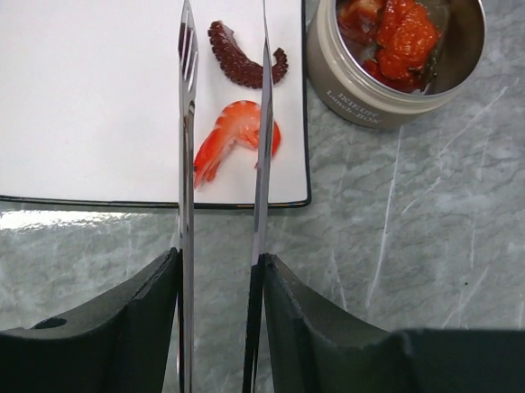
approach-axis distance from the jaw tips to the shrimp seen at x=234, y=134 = 11.4 centimetres
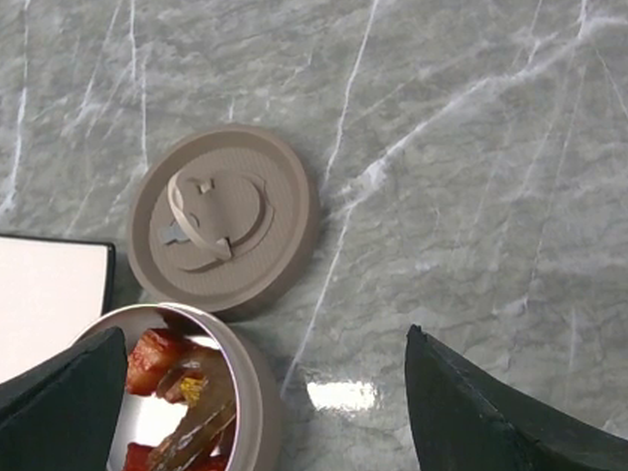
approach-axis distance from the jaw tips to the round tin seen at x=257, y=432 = 3.2 centimetres
